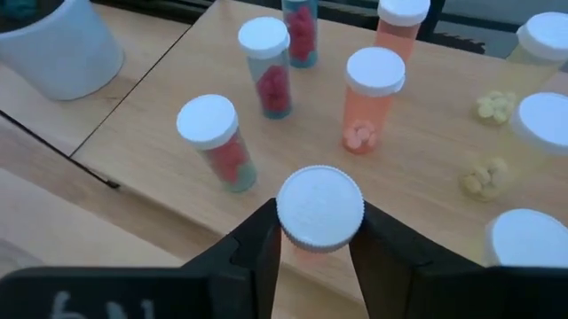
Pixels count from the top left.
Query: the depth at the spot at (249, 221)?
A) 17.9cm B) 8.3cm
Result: B
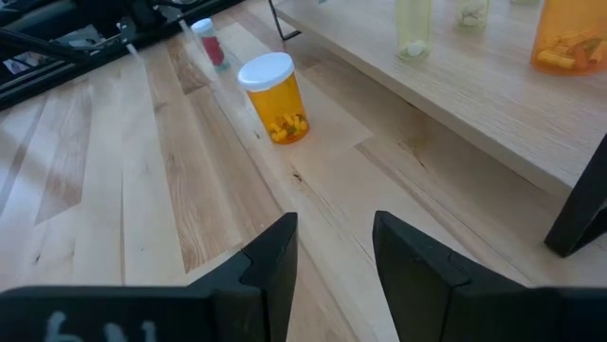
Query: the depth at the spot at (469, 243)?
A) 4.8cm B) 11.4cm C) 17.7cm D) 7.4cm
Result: C
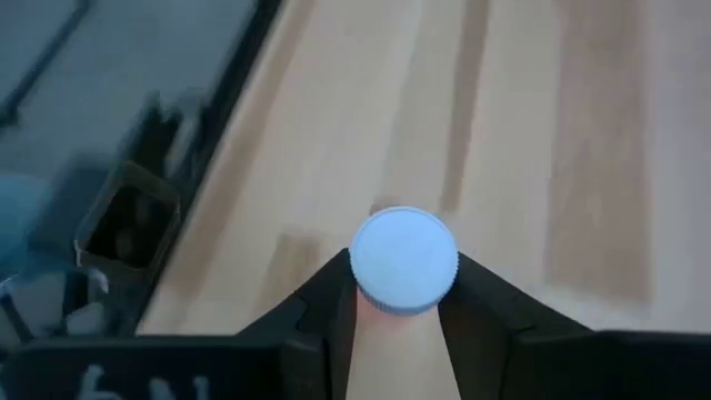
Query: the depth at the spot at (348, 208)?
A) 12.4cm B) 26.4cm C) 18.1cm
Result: C
